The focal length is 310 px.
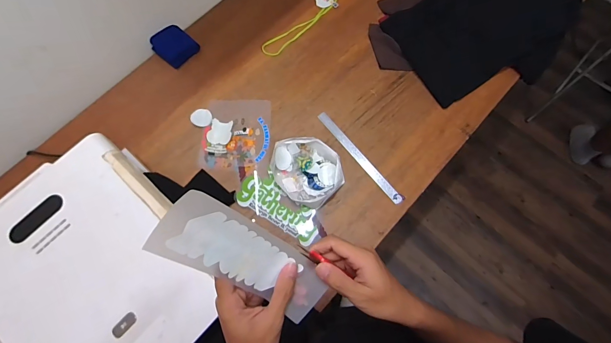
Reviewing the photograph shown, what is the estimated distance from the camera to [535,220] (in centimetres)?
156.9

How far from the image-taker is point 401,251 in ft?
4.94

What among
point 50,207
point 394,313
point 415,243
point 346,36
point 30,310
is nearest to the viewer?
point 394,313

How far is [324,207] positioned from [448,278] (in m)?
1.00

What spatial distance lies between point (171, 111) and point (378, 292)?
32.85 inches

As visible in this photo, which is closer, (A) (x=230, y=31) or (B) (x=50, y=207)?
(B) (x=50, y=207)

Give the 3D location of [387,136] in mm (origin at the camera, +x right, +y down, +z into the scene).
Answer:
(233, -101, 888)

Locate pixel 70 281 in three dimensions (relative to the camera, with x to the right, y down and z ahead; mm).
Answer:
(-460, 216, 610)

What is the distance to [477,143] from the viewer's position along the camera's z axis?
1.63 metres

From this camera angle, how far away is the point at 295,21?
1.02 metres

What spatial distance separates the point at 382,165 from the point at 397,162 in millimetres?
43

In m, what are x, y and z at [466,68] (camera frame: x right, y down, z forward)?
(0.484, -0.309, 0.939)

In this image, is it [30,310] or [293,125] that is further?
[293,125]

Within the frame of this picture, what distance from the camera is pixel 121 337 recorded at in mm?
587

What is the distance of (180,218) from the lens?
26.1cm

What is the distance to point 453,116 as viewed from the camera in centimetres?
91.2

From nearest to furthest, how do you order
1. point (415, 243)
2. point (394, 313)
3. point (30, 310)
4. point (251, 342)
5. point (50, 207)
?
point (251, 342), point (394, 313), point (30, 310), point (50, 207), point (415, 243)

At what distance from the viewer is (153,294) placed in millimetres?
605

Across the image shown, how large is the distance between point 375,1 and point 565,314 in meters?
1.66

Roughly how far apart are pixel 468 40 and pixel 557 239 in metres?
1.25

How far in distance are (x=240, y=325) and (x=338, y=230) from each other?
1.721 feet

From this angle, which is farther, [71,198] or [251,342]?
[71,198]

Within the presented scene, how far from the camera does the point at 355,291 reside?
0.34 metres
